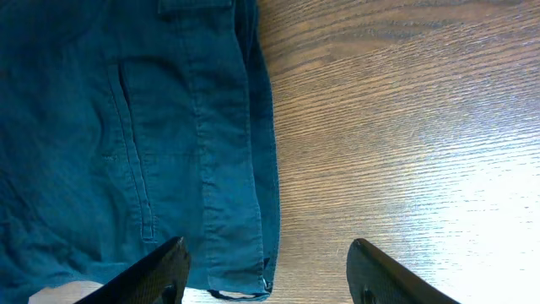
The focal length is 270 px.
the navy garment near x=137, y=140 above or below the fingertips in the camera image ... above
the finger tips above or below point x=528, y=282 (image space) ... above
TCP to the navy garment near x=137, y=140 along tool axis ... 13 cm
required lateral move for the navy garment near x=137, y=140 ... left
